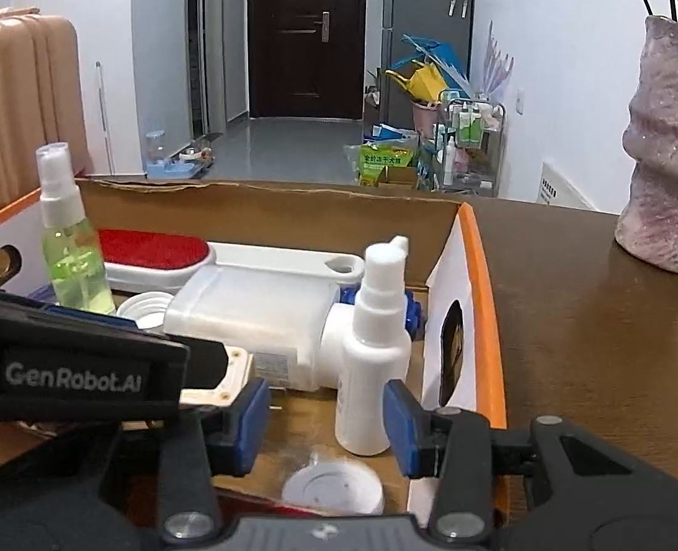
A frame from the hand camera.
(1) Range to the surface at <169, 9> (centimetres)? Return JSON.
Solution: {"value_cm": 257}
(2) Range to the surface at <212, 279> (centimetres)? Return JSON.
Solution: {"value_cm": 25}
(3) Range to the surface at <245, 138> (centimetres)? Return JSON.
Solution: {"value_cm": 377}
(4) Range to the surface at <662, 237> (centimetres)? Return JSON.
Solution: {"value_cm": 36}
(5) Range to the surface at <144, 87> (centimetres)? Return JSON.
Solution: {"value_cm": 248}
